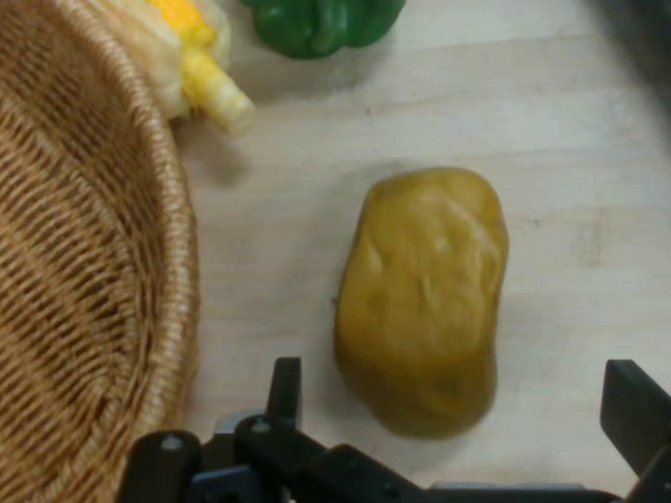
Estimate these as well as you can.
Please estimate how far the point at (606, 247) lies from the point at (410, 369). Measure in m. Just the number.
0.098
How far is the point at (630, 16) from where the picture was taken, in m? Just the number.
0.274
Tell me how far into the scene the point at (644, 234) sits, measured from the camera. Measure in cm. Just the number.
25.4
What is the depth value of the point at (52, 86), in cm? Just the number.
28.8
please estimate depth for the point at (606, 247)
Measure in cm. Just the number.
25.5
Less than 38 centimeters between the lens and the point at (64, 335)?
yes
